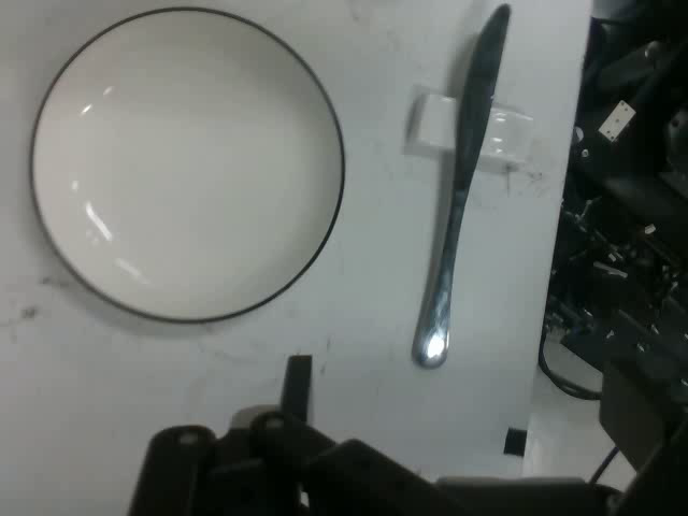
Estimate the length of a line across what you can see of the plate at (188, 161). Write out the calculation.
Physical size ≈ 17.9 cm
Edges: (30, 165), (344, 165)
Size in pixels = 344 − 30 = 314 px
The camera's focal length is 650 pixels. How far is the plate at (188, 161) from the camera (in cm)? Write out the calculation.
Depth = focal length × physical size ÷ size in pixels = 650 × 17.9 ÷ 314 = 37.1 cm
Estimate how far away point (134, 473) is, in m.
0.41
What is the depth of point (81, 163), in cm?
38.7
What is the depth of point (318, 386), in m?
0.42
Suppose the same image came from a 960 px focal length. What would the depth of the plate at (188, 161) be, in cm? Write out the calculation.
Depth = focal length × physical size ÷ size in pixels = 960 × 17.9 ÷ 314 = 54.7 cm
